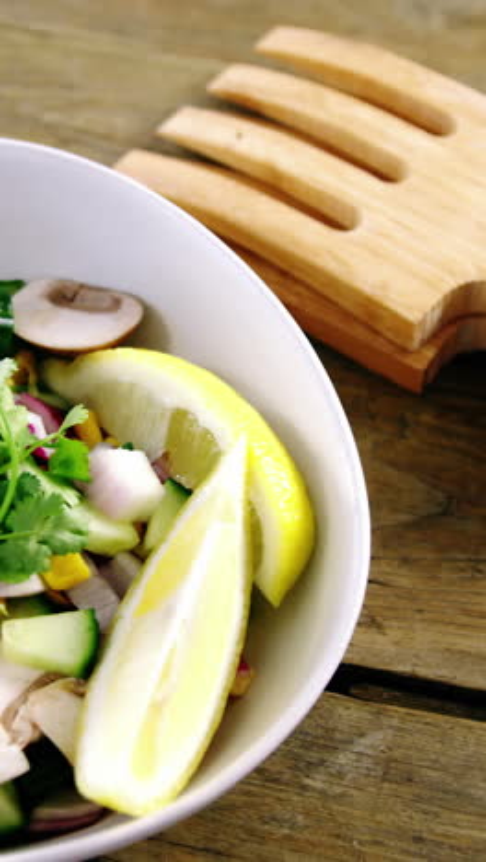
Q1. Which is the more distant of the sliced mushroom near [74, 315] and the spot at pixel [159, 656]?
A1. The sliced mushroom near [74, 315].

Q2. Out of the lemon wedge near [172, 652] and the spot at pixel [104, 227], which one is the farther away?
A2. The spot at pixel [104, 227].

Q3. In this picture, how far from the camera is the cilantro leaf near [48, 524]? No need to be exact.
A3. Roughly 34 centimeters.

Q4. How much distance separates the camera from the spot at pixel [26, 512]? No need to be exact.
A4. Roughly 34 centimeters.

